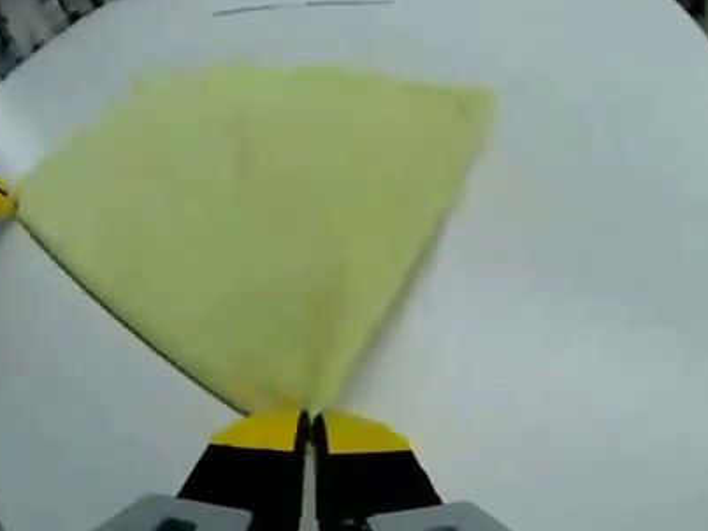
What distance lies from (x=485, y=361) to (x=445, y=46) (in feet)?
0.83

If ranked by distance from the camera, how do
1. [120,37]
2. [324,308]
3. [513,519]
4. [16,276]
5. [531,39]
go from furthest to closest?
1. [120,37]
2. [531,39]
3. [16,276]
4. [324,308]
5. [513,519]

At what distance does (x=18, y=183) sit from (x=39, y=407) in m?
0.29

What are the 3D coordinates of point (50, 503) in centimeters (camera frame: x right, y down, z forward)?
(-13.7, 12.0, 10.5)

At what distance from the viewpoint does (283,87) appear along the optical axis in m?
0.26

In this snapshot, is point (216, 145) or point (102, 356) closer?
point (102, 356)

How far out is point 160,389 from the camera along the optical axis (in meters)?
0.14

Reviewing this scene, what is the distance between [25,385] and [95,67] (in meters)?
0.56

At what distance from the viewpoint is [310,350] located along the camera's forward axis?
0.13m

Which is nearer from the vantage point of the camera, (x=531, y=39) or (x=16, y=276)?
(x=16, y=276)

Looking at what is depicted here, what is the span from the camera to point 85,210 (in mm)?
216

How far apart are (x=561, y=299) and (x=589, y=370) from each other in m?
0.03

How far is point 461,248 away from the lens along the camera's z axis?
15.7 centimetres

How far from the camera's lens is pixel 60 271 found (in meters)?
0.19

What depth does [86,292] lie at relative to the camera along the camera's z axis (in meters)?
0.17

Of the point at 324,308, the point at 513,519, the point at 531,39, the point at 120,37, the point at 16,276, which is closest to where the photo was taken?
the point at 513,519

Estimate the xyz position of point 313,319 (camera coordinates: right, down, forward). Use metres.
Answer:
(-0.015, 0.020, 0.140)

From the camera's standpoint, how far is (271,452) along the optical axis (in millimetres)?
85

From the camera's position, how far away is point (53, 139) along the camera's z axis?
0.31 m

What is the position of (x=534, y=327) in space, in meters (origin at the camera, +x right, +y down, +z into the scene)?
(0.071, 0.025, 0.133)

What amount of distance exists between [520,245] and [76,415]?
22.1 centimetres

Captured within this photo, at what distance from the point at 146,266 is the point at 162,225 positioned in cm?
2.7

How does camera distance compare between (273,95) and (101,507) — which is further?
(273,95)
